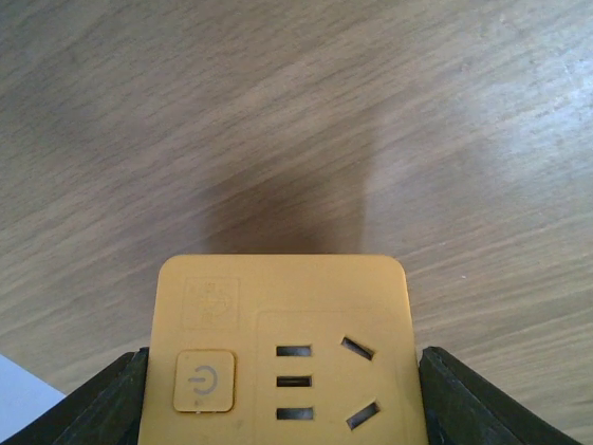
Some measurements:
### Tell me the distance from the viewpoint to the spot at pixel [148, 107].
107mm.

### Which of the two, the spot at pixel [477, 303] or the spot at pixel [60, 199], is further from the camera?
The spot at pixel [477, 303].

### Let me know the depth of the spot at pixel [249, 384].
86mm.

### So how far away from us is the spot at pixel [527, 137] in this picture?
111mm.

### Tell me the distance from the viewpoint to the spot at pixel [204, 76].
102mm.

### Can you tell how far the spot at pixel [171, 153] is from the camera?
115mm.

